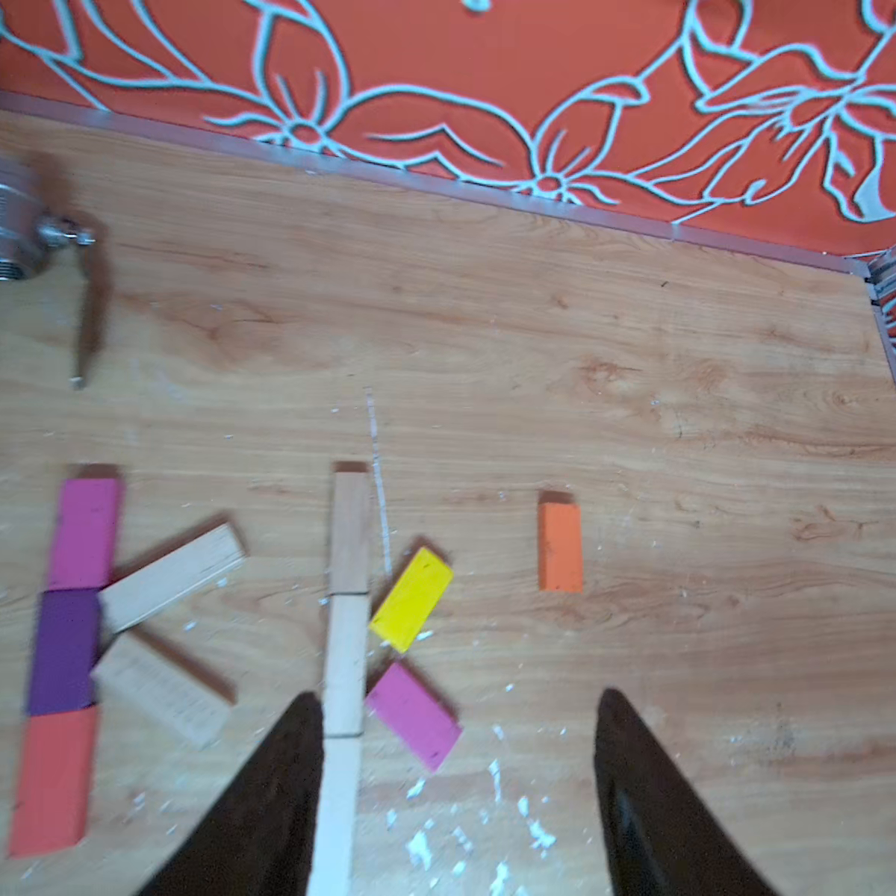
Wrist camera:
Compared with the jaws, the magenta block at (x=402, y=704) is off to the left.
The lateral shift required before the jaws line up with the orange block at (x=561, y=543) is eight centimetres to the right.
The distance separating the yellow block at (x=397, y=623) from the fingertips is twenty-five centimetres.
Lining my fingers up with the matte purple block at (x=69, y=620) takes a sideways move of twenty-two centimetres to the left.
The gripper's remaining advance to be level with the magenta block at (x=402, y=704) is fifteen centimetres.
